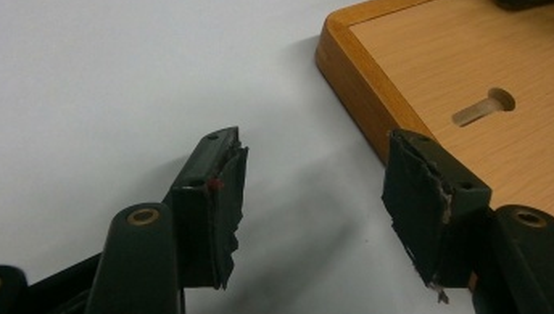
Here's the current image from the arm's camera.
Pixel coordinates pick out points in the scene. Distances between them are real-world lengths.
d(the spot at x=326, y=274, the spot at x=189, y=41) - 10.3 centimetres
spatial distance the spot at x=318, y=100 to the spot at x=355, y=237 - 5.3 centimetres
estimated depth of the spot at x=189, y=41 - 14.1 centimetres
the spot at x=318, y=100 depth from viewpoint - 13.4 centimetres
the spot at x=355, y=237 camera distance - 11.2 centimetres
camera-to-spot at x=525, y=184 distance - 10.4 centimetres
